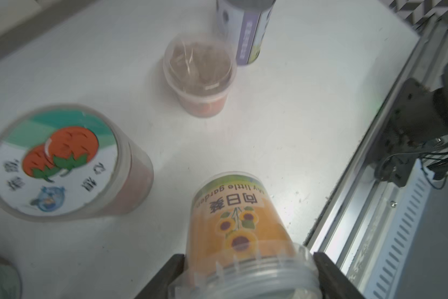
Width-wise, the foil-topped cup located at (x=199, y=72) comes in at 7.9 cm.
Measured from the camera, the closer of the pull-tab tin can and the sunflower-labelled cup located at (x=241, y=221) is the sunflower-labelled cup.
The distance of the pull-tab tin can located at (x=245, y=16) from the foil-topped cup located at (x=199, y=72) is about 8.6 cm.
Checking the foil-topped cup located at (x=199, y=72) against the tomato-lidded jar, the farther from the camera turns out to be the foil-topped cup.
